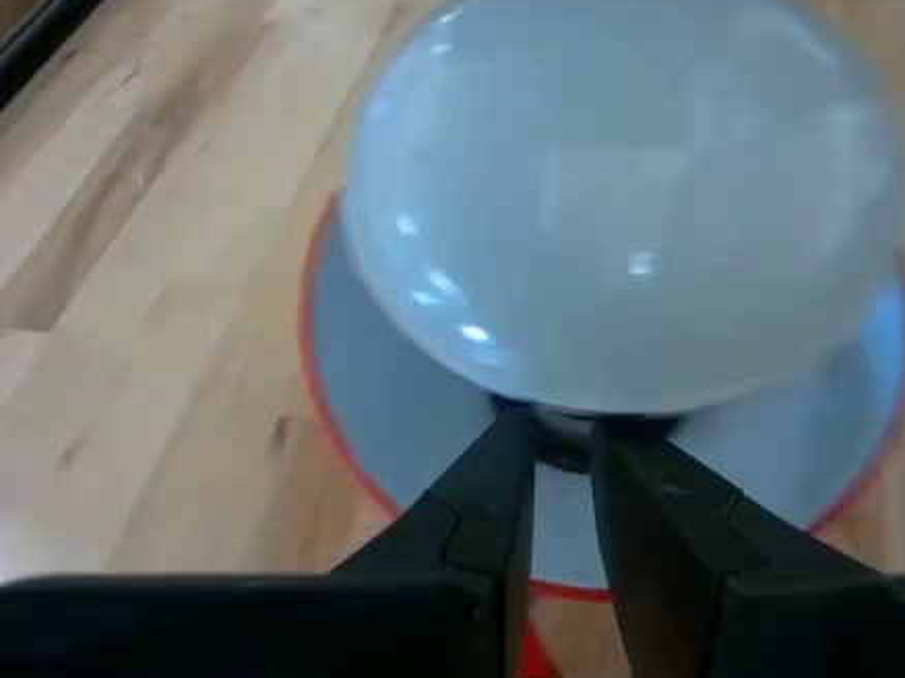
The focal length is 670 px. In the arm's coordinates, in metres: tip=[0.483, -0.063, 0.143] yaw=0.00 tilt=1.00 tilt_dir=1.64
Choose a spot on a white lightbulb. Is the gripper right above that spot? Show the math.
White lightbulb: at (631, 191)
Going straight down, the gripper lands at: (563, 437)
Error right in the image ≈ 0.012 m
Error up in the image ≈ 0.023 m
Image right, in the arm's axes = (cos(yaw), sin(yaw)) = (cos(0.00), sin(0.00)) = (1.000, 0.000)
Image up, in the arm's axes = (-sin(yaw), cos(yaw)) = (0.000, 1.000)
Move = error right × image right + error up × image up = 0.012 × (1.000, 0.000) + 0.023 × (0.000, 1.000) = (0.012, 0.023) m
Target = tip + move = (0.483, -0.063) + (0.012, 0.023) = (0.495, -0.040) m
Length of the move = √(0.012² + 0.023²) = 0.026 m
Lined up (within 0.02 m)? 0.026 ≥ 0.02, so no
